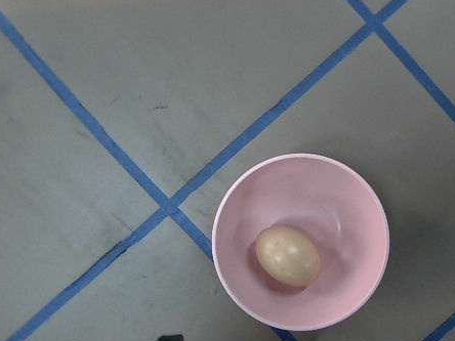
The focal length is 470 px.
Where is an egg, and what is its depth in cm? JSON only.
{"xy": [287, 254], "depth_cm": 36.3}
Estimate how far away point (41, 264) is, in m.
0.394
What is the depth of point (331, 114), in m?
0.392
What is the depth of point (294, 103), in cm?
39.1
